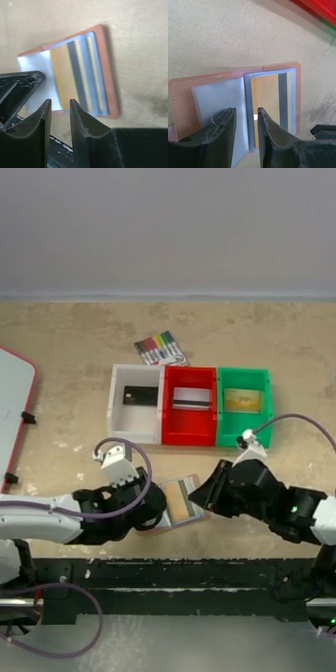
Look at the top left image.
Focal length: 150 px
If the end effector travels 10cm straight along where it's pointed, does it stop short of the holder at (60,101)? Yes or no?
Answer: No.
